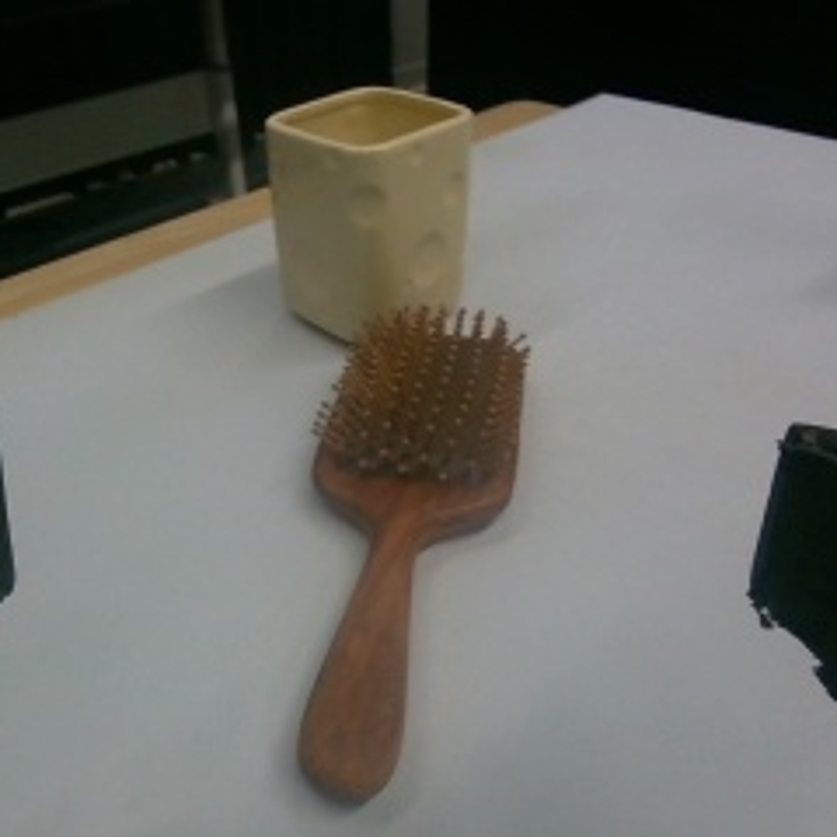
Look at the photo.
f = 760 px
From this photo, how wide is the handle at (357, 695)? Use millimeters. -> About 25 mm, judging by the image.
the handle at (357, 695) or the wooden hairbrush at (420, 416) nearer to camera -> I'd say the handle.
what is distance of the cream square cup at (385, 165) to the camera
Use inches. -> Roughly 13.5 in.
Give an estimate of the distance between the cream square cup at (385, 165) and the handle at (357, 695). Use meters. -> Somewhere around 0.230 m.
